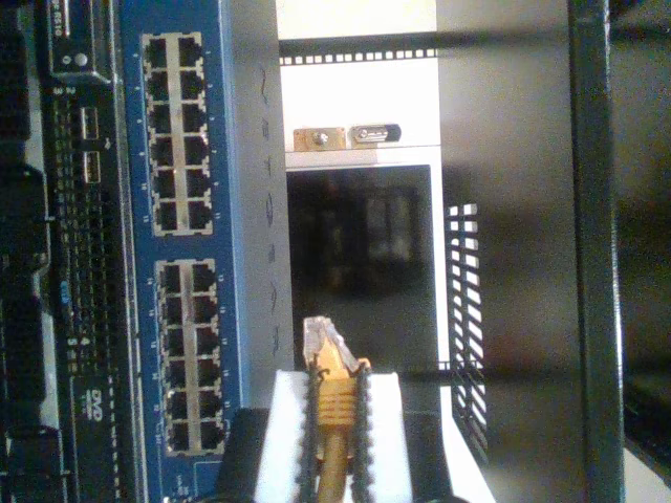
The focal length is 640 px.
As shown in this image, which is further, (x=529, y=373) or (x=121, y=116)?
(x=529, y=373)

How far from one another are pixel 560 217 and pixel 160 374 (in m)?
0.210

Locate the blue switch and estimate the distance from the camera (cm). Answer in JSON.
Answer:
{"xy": [178, 252], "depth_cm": 28.6}

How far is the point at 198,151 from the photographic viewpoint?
28.4cm

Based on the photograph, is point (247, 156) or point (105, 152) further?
point (247, 156)

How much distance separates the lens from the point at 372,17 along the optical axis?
0.946m

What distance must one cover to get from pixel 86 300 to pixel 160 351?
0.128 feet

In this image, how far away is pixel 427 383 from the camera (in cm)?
97.7

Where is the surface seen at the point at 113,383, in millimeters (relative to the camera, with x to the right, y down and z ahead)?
(-99, 58, 277)

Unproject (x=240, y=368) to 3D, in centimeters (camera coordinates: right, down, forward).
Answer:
(-4.6, 5.4, 28.9)

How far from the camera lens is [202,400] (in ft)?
0.950

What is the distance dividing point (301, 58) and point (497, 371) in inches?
25.12

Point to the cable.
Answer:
(330, 418)

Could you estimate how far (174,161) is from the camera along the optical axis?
0.932ft

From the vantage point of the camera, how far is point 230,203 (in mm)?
286

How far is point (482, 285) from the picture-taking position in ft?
1.631

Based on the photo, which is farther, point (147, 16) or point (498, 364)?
point (498, 364)

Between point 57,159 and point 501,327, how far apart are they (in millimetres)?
301

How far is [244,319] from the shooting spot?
0.298m
